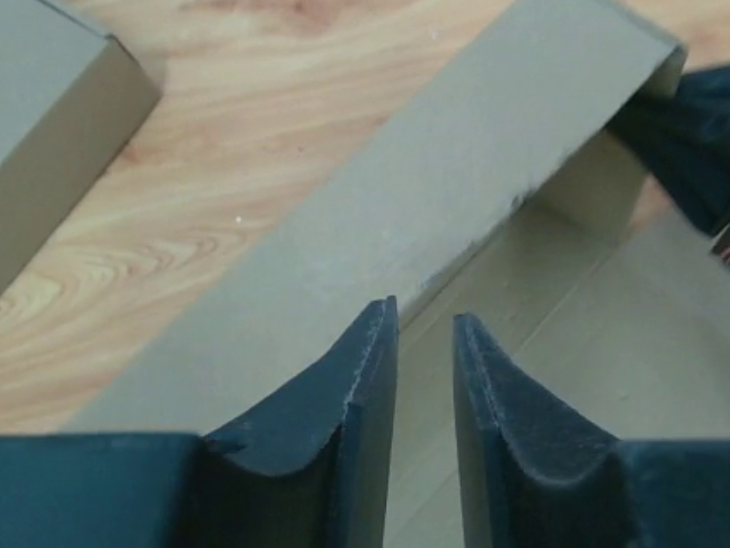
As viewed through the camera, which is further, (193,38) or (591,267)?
(193,38)

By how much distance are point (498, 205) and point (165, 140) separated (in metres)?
0.31

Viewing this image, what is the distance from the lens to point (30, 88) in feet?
1.35

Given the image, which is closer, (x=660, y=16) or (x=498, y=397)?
(x=498, y=397)

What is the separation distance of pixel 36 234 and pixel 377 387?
1.327 ft

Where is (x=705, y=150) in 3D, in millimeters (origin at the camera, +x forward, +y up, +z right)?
(246, 48, 131)

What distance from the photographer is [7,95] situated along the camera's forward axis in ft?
1.35

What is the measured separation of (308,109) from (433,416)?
8.60 inches

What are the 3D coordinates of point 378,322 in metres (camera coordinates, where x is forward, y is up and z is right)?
(0.134, -0.009, 0.003)

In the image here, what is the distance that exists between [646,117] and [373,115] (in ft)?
0.72

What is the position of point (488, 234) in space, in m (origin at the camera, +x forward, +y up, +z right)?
(0.218, 0.013, 0.041)

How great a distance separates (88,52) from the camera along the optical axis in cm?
41.3

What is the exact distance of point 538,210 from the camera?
15.93 inches

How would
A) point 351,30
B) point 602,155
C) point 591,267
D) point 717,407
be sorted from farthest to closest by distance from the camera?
point 351,30 > point 591,267 > point 717,407 > point 602,155

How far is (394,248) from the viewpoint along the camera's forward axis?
0.22 m

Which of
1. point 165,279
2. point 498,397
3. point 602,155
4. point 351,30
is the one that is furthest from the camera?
point 351,30

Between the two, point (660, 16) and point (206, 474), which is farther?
point (660, 16)

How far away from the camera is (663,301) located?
377 millimetres

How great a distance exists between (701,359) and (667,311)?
0.106ft

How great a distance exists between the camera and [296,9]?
1.571 ft

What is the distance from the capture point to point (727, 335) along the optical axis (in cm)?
36.5

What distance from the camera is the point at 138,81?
0.45 metres

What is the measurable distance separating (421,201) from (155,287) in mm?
257
